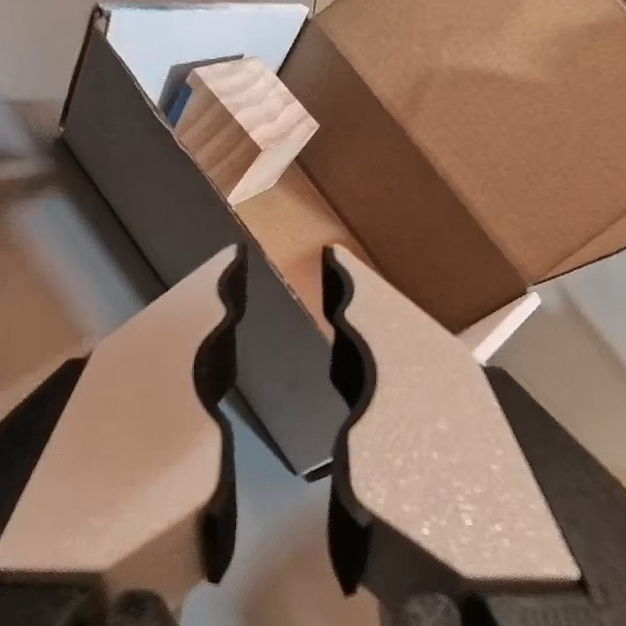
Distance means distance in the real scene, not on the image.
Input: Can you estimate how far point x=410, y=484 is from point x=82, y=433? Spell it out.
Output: forty-six millimetres
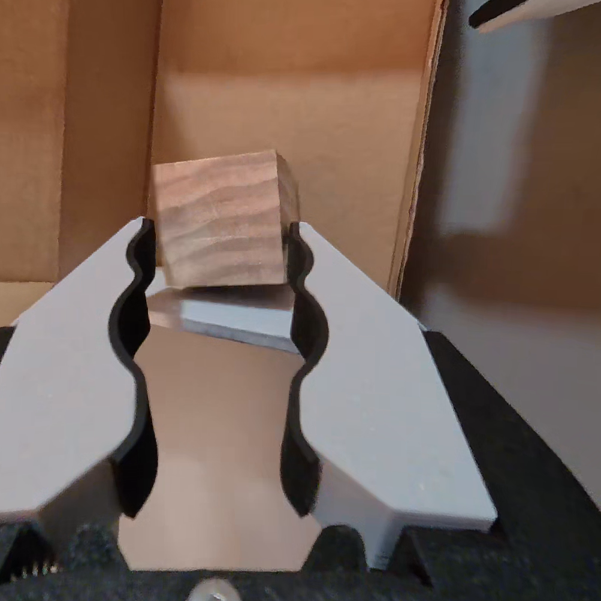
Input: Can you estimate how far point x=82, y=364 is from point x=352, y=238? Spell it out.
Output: one hundred twenty millimetres
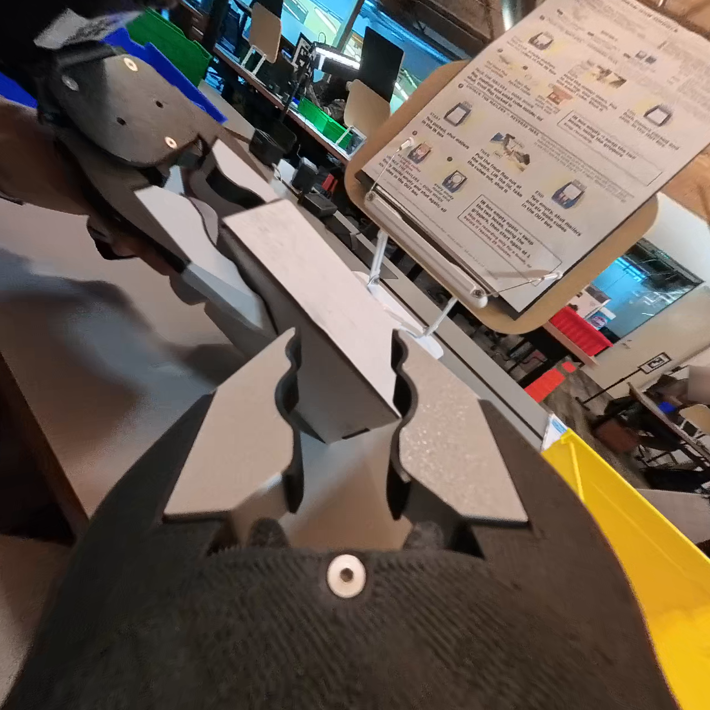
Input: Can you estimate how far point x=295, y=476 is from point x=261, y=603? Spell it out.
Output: twenty-eight millimetres
